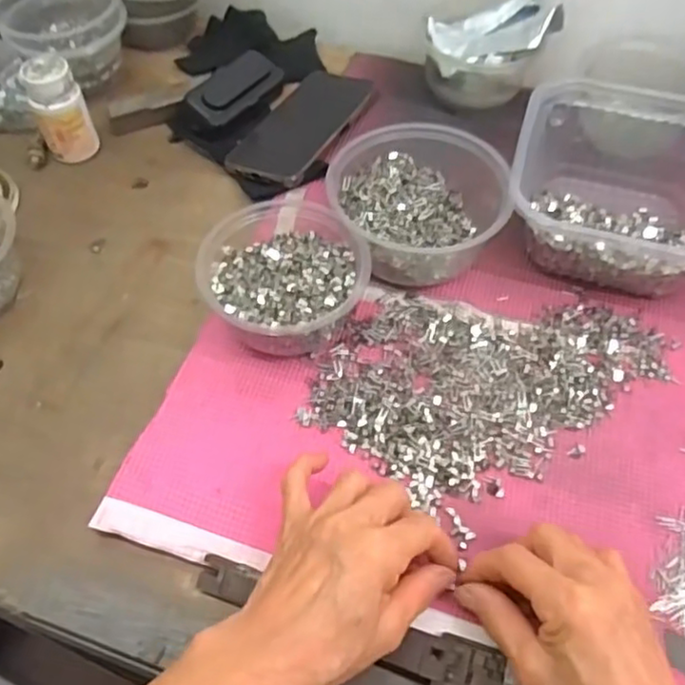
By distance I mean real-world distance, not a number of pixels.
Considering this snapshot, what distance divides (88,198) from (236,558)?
354 mm

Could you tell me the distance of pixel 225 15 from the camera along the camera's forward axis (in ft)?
2.315

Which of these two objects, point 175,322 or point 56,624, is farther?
point 175,322

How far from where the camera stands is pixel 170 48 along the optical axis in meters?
0.698

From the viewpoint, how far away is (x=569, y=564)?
0.333m

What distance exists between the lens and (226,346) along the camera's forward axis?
0.472 meters

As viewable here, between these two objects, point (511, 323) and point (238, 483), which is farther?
point (511, 323)

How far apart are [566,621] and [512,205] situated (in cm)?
27.9

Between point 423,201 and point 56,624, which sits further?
point 423,201

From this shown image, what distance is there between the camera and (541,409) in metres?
0.444

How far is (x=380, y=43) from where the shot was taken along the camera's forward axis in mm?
676

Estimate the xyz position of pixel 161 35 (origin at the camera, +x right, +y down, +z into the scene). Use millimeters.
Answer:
(-190, -322, 688)

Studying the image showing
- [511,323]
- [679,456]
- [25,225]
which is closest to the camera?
[679,456]

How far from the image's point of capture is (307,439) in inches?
17.07

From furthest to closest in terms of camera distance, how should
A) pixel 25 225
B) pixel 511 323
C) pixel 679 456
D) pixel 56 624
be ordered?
1. pixel 25 225
2. pixel 511 323
3. pixel 679 456
4. pixel 56 624

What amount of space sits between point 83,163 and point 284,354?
0.304 metres

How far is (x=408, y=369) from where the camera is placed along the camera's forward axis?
1.516 feet

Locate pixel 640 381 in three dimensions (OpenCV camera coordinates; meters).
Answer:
(0.208, 0.028, 0.456)

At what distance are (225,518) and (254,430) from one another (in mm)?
61

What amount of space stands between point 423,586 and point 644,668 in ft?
0.357

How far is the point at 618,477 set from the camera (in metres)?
0.420

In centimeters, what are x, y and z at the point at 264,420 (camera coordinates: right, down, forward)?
(-5.3, 5.2, 43.8)

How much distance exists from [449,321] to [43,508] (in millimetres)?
304
